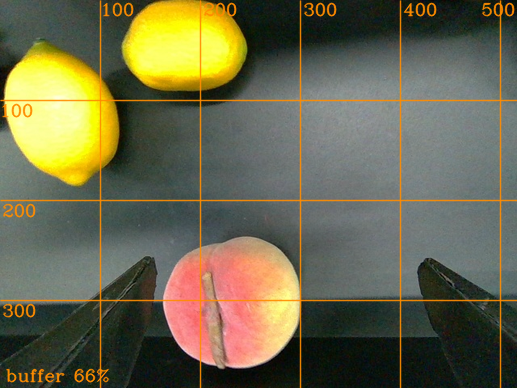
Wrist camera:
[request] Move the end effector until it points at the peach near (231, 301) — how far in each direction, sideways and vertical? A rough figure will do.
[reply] left: 2 cm, down: 6 cm
